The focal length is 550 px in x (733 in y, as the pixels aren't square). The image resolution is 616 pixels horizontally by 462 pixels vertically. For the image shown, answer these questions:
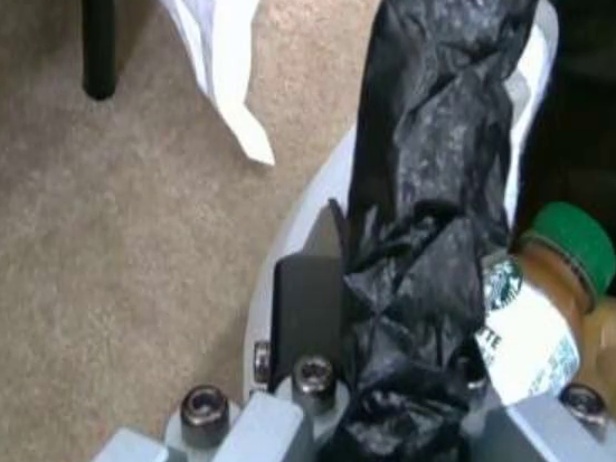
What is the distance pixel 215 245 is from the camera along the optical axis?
45.1cm

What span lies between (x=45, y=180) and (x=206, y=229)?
0.127 meters

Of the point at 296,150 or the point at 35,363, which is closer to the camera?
the point at 35,363

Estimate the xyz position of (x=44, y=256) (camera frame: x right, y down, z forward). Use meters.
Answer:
(-0.196, 0.014, 0.403)

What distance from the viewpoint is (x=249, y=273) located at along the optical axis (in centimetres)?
45.4

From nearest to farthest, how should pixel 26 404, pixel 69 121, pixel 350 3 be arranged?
pixel 26 404 < pixel 69 121 < pixel 350 3

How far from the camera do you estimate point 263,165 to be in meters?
0.493

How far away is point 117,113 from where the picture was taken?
0.462 meters

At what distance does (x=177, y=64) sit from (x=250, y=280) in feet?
0.550

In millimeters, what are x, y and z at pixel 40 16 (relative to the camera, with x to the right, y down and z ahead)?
(-229, -138, 467)

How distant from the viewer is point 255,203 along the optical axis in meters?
0.477

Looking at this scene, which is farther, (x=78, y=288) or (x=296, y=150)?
(x=296, y=150)

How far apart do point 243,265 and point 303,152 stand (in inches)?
4.22

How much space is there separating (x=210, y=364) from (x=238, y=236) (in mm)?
86

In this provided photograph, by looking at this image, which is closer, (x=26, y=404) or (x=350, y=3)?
(x=26, y=404)

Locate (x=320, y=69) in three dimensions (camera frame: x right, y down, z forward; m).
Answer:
(0.012, -0.121, 0.552)

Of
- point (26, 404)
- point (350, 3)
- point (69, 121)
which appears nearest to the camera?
point (26, 404)

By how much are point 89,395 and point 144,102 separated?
194mm

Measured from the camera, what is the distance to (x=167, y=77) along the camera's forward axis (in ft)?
1.606

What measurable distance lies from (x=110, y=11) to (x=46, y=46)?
9.0cm

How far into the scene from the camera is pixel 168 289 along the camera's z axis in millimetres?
427

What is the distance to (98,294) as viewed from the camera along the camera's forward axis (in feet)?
1.336

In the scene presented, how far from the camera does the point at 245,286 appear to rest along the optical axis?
0.449 metres
